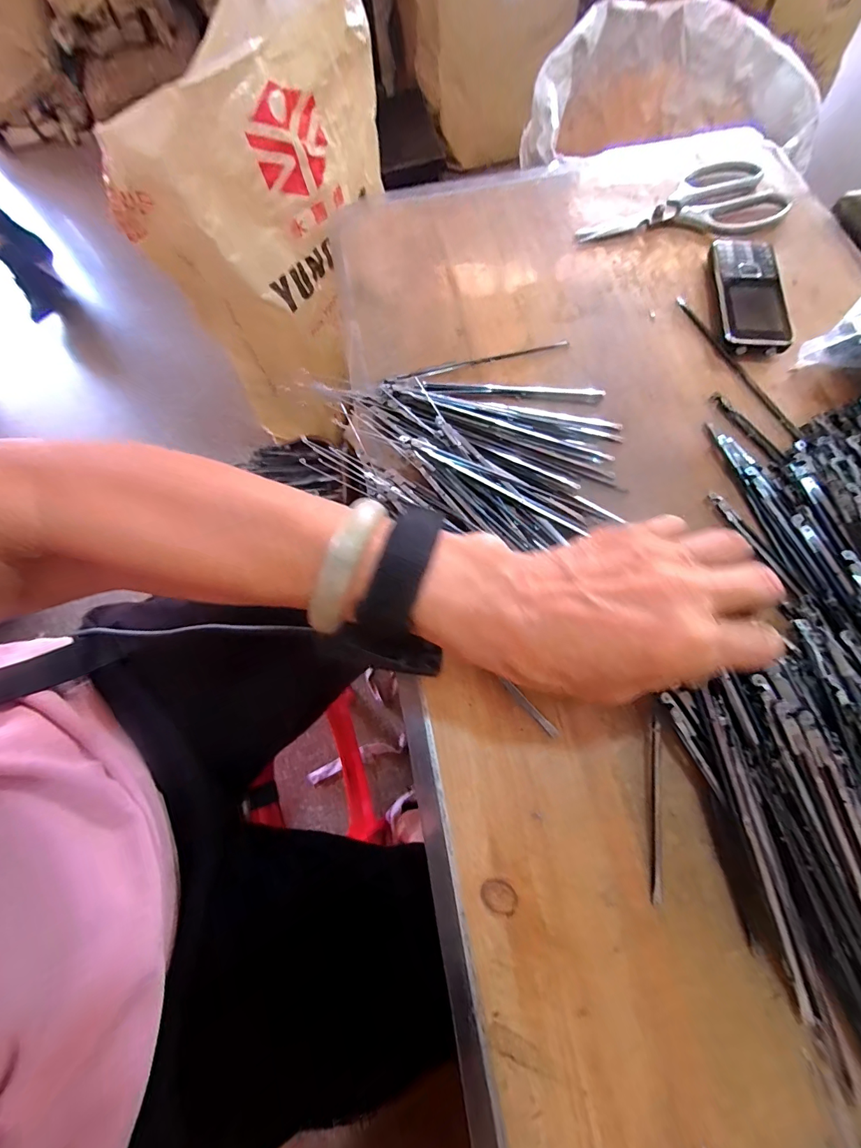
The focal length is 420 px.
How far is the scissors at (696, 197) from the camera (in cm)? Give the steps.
Opposite edges: (578, 229), (782, 221)
True size across the view: about 19.9 cm
Size in pixels = sqrt((782 - 578)^2 + (229 - 221)^2) = 204 px
Depth = focal length * true size / size in pixels = 420 * 19.9 / 204 = 41.0 cm
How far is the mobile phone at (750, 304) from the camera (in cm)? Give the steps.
Opposite edges: (739, 239), (761, 355)
True size across the view: about 10.3 cm
Size in pixels = sqrt((761 - 739)^2 + (355 - 239)^2) = 118 px
Depth = focal length * true size / size in pixels = 420 * 10.3 / 118 = 36.7 cm
